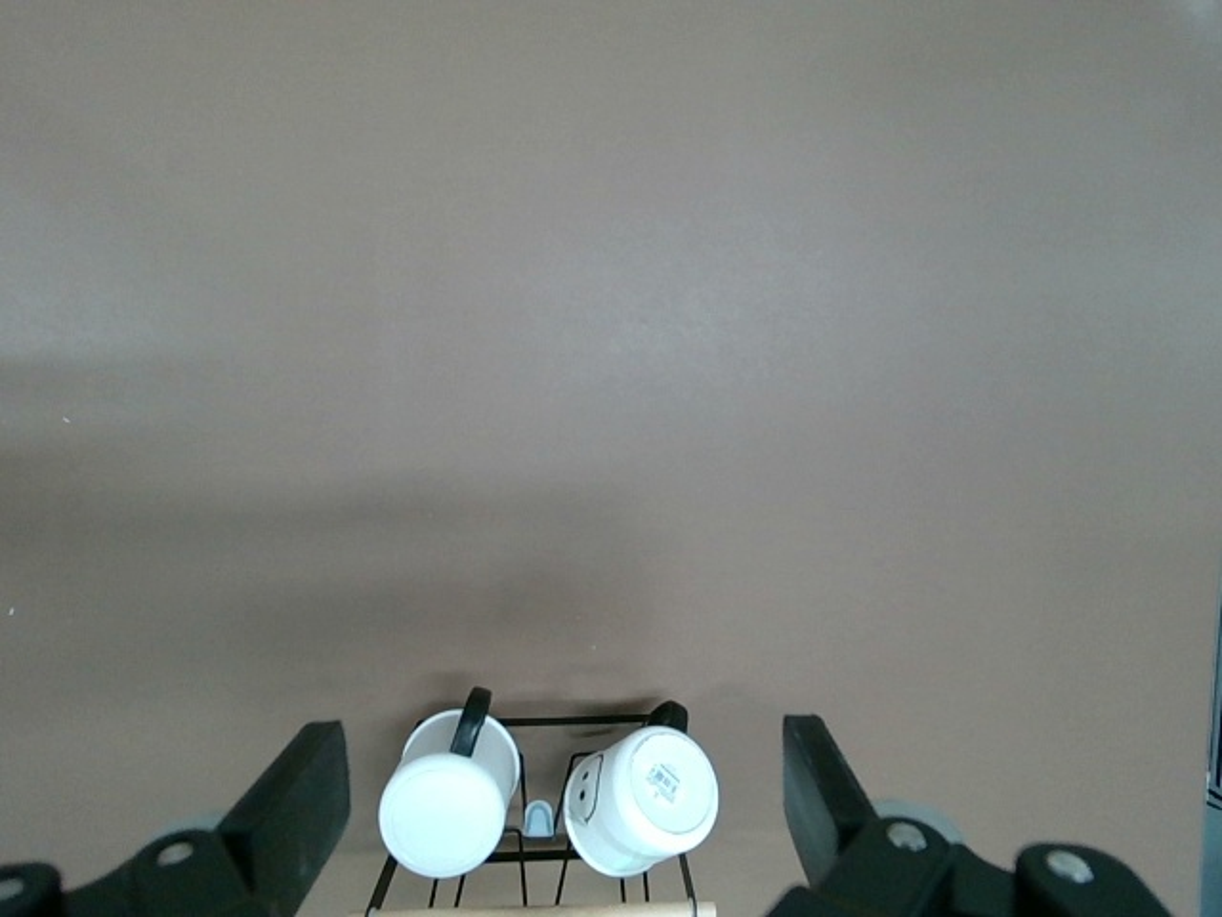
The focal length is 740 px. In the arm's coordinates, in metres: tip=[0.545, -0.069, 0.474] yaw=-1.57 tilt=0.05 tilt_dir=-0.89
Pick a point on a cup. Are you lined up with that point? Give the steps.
Cup: at (443, 807)
Where the gripper would land: (576, 484)
Error right in the image ≈ -0.094 m
Error up in the image ≈ -0.206 m
Image right, in the arm's axes = (cos(yaw), sin(yaw)) = (cos(-1.57), sin(-1.57)) = (0.001, -1.000)
Image up, in the arm's axes = (-sin(yaw), cos(yaw)) = (1.000, 0.001)
Move = error right × image right + error up × image up = -0.094 × (0.001, -1.000) + (-0.206) × (1.000, 0.001) = (-0.206, 0.094) m
New position = tip + move = (0.545, -0.069) + (-0.206, 0.094) = (0.339, 0.025) m
Length of the move = √((-0.206)² + 0.094²) = 0.226 m
Lined up (within 0.02 m)? 0.226 ≥ 0.02, so no
